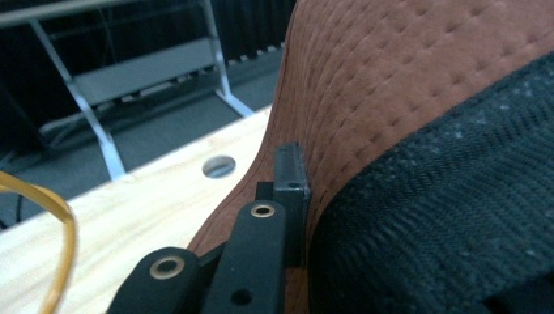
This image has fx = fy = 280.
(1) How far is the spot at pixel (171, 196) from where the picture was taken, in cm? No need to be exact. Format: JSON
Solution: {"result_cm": 39}
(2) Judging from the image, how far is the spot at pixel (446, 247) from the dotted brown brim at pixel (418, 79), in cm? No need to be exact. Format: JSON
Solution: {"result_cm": 4}
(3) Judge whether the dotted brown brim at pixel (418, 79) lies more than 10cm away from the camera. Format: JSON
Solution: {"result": false}
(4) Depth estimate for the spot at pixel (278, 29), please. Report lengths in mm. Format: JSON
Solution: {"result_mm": 2308}
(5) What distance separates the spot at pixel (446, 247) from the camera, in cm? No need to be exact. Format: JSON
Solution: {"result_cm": 5}
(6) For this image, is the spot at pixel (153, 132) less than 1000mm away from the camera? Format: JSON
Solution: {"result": false}
